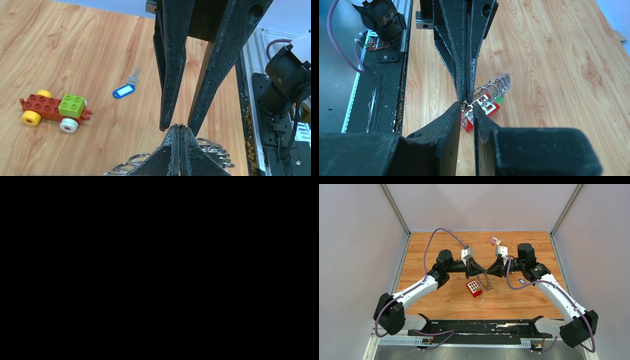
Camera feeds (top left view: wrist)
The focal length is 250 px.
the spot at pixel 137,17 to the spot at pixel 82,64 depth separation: 14 centimeters.
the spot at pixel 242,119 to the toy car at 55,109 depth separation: 7 centimeters.
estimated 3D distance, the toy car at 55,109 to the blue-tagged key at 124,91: 13 centimeters.
